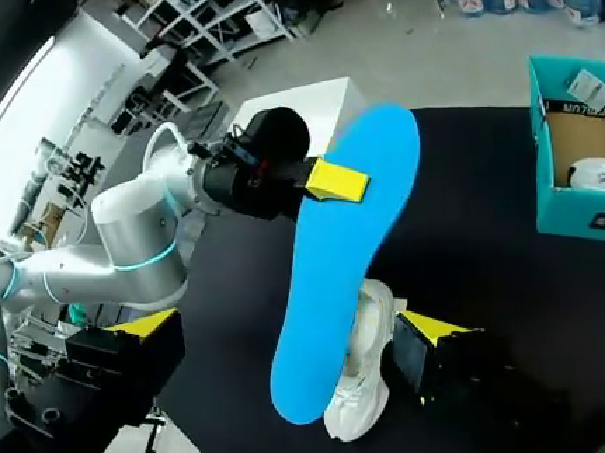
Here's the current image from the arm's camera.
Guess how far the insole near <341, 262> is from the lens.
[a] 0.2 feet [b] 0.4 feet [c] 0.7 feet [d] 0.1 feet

[c]

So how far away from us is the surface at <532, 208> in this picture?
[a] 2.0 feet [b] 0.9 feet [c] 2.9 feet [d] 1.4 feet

[d]

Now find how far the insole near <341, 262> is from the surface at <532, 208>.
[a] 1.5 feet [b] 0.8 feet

[a]

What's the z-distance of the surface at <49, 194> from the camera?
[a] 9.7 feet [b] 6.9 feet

[a]

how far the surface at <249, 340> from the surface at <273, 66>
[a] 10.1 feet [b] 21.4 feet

[a]

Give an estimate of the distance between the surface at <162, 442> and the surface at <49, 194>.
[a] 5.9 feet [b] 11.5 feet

[b]

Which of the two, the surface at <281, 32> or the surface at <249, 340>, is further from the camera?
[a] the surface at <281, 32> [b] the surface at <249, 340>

[a]

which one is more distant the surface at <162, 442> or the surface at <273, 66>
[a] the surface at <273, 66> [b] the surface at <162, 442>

[a]

